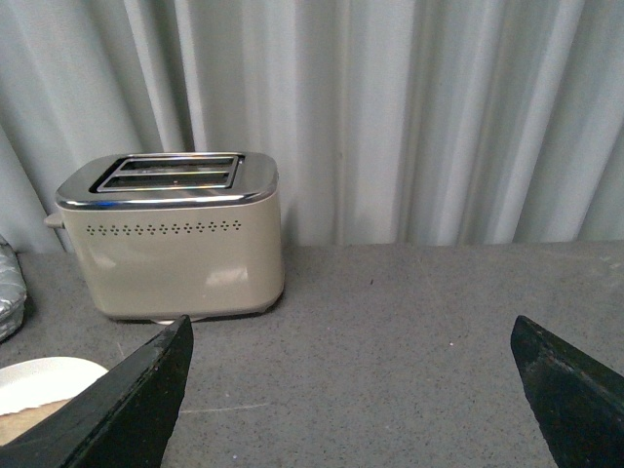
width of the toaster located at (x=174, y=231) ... 24.0 cm
